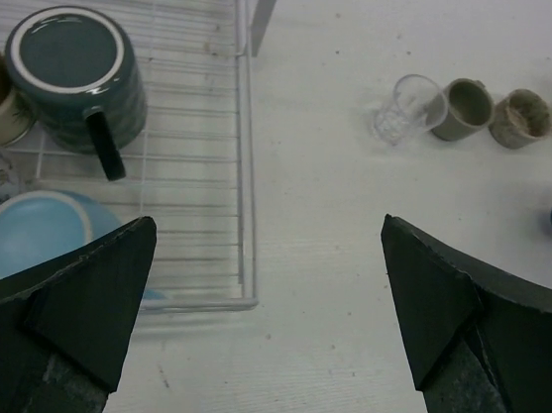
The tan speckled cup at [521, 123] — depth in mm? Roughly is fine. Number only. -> 523
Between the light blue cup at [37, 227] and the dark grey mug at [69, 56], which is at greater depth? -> dark grey mug
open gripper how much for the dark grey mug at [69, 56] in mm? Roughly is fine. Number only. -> 83
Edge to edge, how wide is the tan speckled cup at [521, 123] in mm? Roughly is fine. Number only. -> 81
